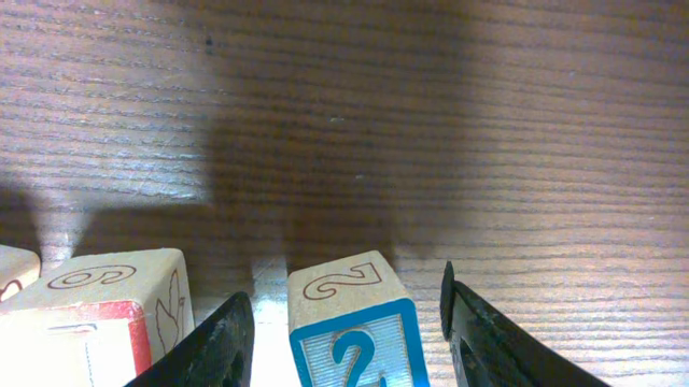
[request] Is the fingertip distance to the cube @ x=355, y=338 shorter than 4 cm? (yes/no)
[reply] Yes
